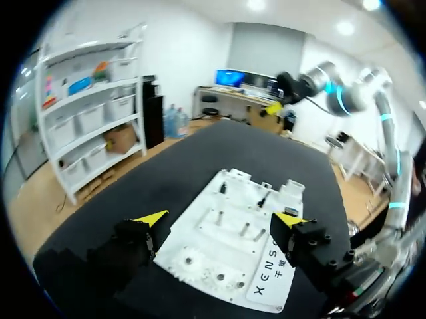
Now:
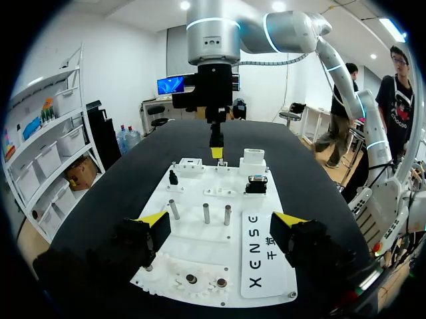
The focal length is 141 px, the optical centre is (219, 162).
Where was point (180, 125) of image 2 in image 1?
[235, 129]
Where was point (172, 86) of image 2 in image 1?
[229, 79]
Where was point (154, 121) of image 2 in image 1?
[205, 110]
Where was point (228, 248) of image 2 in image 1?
[250, 260]
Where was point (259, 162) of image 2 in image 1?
[297, 195]
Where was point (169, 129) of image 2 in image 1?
[224, 130]
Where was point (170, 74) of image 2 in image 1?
[230, 67]
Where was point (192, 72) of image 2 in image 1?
[252, 71]
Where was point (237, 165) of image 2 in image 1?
[278, 190]
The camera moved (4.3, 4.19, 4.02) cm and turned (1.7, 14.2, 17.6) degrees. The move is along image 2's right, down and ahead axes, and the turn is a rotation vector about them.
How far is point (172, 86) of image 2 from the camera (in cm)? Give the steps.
In image 1: (229, 79)
Lens distortion: too large to triangulate
Depth: about 258.6 cm
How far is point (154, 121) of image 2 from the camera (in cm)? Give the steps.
In image 1: (205, 110)
Lens distortion: too large to triangulate
Depth: about 196.7 cm
